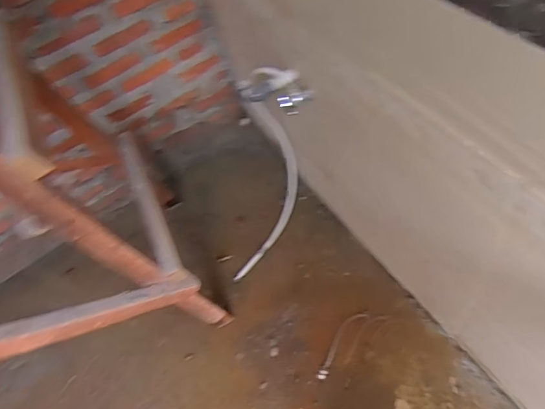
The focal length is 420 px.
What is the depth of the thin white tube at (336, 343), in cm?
130.3
